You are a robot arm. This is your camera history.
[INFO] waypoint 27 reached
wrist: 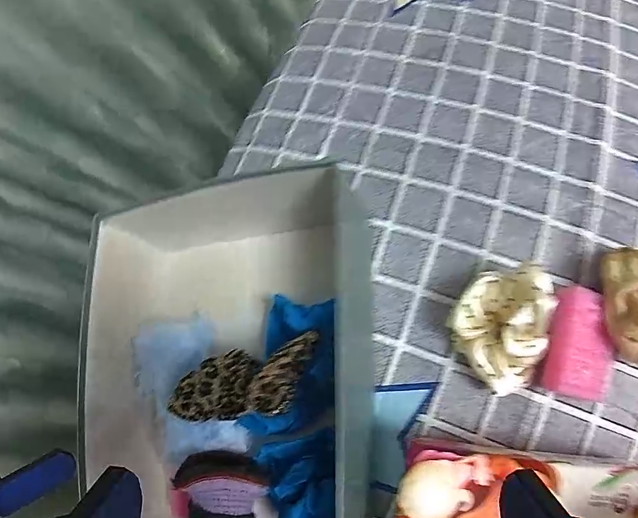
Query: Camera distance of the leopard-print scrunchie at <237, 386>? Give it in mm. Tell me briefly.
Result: 265 millimetres or so.
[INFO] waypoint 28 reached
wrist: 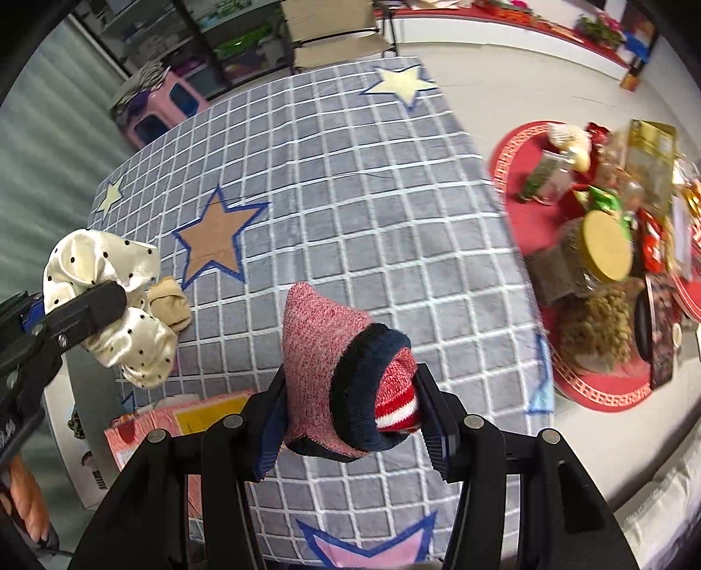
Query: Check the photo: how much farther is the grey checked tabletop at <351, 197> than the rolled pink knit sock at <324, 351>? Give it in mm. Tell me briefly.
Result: 199 millimetres behind.
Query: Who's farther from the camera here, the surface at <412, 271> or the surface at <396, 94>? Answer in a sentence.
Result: The surface at <396, 94> is the farther one.
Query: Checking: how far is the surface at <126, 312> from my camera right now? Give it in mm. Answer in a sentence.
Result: It's roughly 84 millimetres from the lens.
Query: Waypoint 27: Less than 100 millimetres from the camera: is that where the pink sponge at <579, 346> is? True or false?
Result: false
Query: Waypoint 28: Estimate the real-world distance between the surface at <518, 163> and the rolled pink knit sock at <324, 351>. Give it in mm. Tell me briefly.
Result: Approximately 620 millimetres.
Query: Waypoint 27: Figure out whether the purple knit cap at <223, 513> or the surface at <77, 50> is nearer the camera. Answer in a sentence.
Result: The nearer one is the purple knit cap at <223, 513>.
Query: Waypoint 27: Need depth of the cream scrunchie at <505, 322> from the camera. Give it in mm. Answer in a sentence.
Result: It's roughly 256 millimetres from the lens.
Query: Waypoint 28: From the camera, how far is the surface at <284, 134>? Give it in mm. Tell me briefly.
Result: Estimated at 321 millimetres.
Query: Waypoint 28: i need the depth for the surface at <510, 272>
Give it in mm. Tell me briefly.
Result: 243 millimetres.
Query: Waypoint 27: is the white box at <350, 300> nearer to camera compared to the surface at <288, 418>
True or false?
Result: true
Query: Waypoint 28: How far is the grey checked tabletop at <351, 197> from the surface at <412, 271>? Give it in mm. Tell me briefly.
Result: Roughly 108 millimetres.
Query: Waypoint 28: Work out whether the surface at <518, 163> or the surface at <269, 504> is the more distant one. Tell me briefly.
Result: Probably the surface at <518, 163>.
